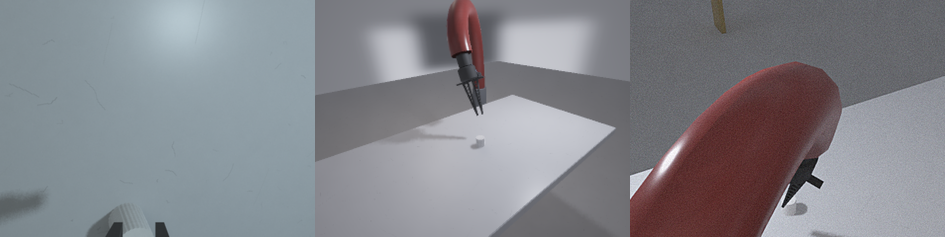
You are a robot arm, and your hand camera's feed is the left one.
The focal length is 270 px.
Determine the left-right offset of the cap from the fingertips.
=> 10 millimeters left
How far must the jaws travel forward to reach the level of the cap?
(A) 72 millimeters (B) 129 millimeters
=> A
